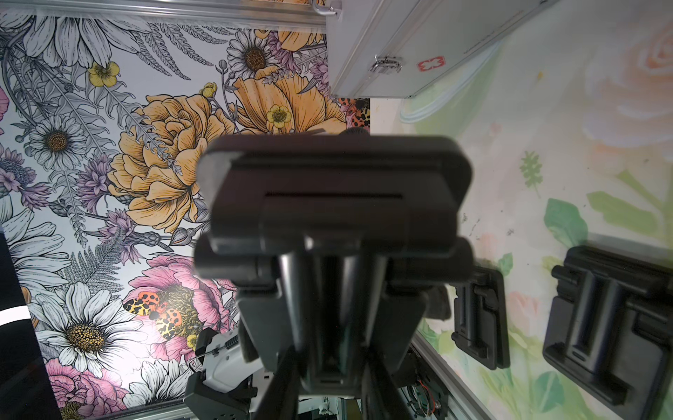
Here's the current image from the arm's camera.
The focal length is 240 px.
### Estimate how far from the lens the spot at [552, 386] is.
24.2 cm

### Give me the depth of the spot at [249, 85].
63.0 cm

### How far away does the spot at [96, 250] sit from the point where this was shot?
64.8 cm

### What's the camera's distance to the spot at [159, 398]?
76.8 cm

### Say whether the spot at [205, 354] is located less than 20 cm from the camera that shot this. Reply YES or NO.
NO

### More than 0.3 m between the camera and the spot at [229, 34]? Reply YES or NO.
YES

